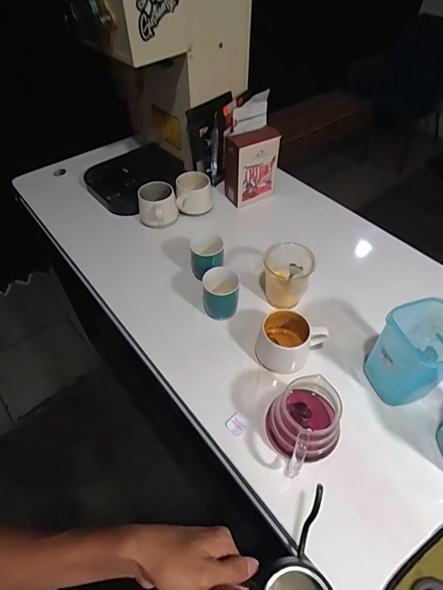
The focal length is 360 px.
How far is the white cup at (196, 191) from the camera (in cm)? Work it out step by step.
Edge pixels: (193, 171), (193, 215)
Physical size ≈ 10.4 cm
Size in the image = 215 − 171 = 44 px
Depth = focal length × physical size / size in the image = 360 × 10.4 / 44 = 85.1 cm
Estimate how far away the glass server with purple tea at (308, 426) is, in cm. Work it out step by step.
Edge pixels: (270, 443), (341, 399)
Physical size ≈ 11.7 cm
Size in the image = √((341 − 270)² + (443 − 399)²) = 84 px
Depth = focal length × physical size / size in the image = 360 × 11.7 / 84 = 50.1 cm
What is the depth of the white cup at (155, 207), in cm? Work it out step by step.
Edge pixels: (158, 181), (158, 228)
Physical size ≈ 10.7 cm
Size in the image = 228 − 181 = 47 px
Depth = focal length × physical size / size in the image = 360 × 10.7 / 47 = 82.0 cm
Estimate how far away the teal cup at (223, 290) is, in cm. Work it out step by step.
Edge pixels: (220, 266), (220, 320)
Physical size ≈ 9.9 cm
Size in the image = 320 − 266 = 54 px
Depth = focal length × physical size / size in the image = 360 × 9.9 / 54 = 66.0 cm
